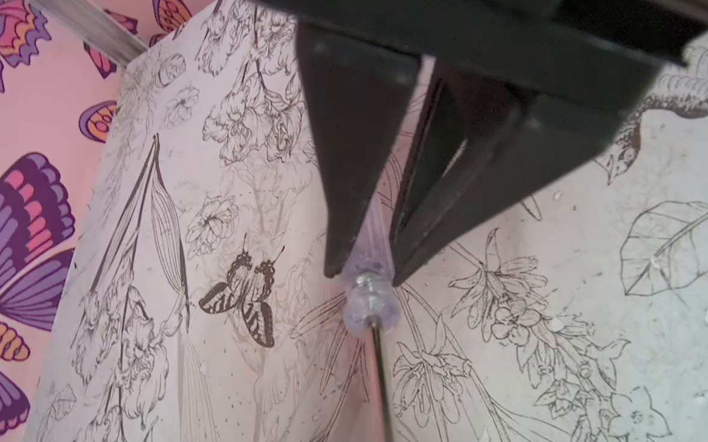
<question>Quick one: depth of the surface at (113,330)? No need to be exact. Spell it out.</question>
<answer>thirty-eight centimetres</answer>
<question>Quick one: depth of the surface at (300,382)? No need to be exact. Spell it out.</question>
<answer>twenty-four centimetres</answer>
<question>Quick one: depth of the surface at (118,203)? No need to be exact. Spell it out.</question>
<answer>forty-seven centimetres</answer>
<question>Quick one: depth of the surface at (152,323)? No need to be exact. Spell it out.</question>
<answer>thirty-five centimetres</answer>
<question>Quick one: depth of the surface at (318,331)? No need to be exact. Spell it out.</question>
<answer>twenty-five centimetres</answer>
<question>Quick one: depth of the surface at (354,169)? No need to be exact. Spell it out.</question>
<answer>nine centimetres</answer>
<question>The surface at (152,323) to the surface at (113,330), how far? No need to be exact. Spell it out.</question>
<answer>six centimetres</answer>
<question>What's the distance to the surface at (452,383) from the camera position? No need to be exact. Spell it out.</question>
<answer>twenty centimetres</answer>
